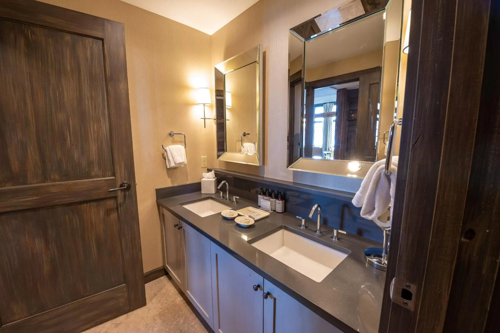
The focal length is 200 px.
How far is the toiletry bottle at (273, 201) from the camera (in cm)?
153.0
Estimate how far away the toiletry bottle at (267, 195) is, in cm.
157.4
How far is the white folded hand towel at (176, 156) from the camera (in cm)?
187.1
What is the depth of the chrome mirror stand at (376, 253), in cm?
92.0
